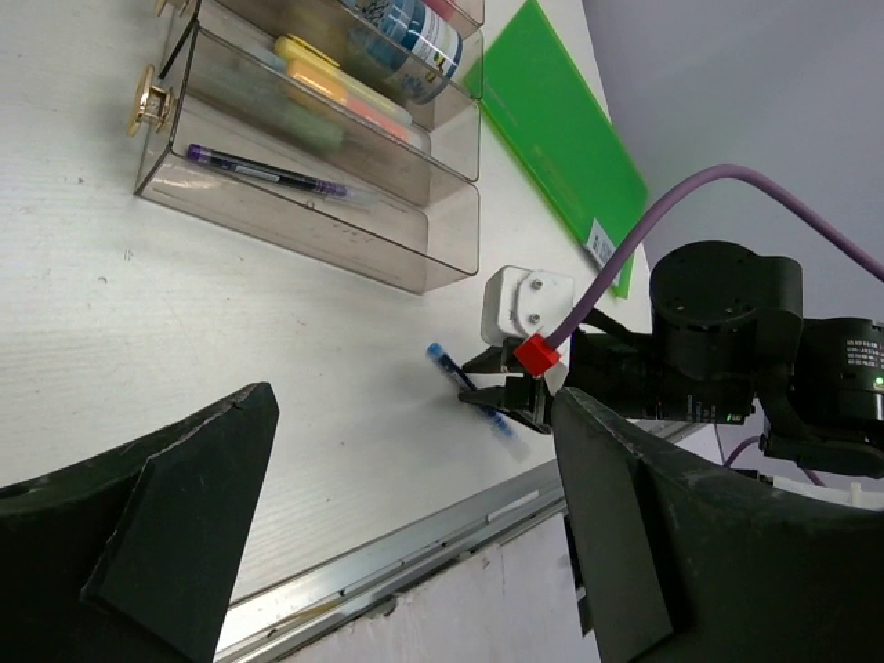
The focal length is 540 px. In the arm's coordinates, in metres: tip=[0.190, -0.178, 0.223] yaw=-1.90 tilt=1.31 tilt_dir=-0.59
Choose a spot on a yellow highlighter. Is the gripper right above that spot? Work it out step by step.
Yellow highlighter: pixel (293, 49)
Where the gripper would land: (159, 453)
Error right in the picture ≈ 0.034 m
Error up in the picture ≈ 0.280 m
Picture right, in the arm's axes = (cos(yaw), sin(yaw)) = (cos(-1.90), sin(-1.90)) = (-0.323, -0.946)
Picture up, in the arm's axes = (-sin(yaw), cos(yaw)) = (0.946, -0.323)
Move = error right · picture right + error up · picture up = 0.034 · (-0.323, -0.946) + 0.280 · (0.946, -0.323) = (0.254, -0.123) m
New position = tip + move = (0.190, -0.178) + (0.254, -0.123) = (0.444, -0.301) m
Distance to move = √(0.254² + (-0.123)²) = 0.282 m
Lined up (within 0.02 m)? 0.282 ≥ 0.02, so no
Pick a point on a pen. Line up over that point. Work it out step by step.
Pen: pixel (357, 196)
Where the gripper would land: (159, 453)
Error right in the picture ≈ 0.109 m
Error up in the picture ≈ 0.202 m
Picture right, in the arm's axes = (cos(yaw), sin(yaw)) = (cos(-1.90), sin(-1.90)) = (-0.323, -0.946)
Picture up, in the arm's axes = (-sin(yaw), cos(yaw)) = (0.946, -0.323)
Move = error right · picture right + error up · picture up = 0.109 · (-0.323, -0.946) + 0.202 · (0.946, -0.323) = (0.156, -0.168) m
New position = tip + move = (0.190, -0.178) + (0.156, -0.168) = (0.346, -0.346) m
Distance to move = √(0.156² + (-0.168)²) = 0.229 m
Lined up before the move (within 0.02 m)? 0.229 ≥ 0.02, so no
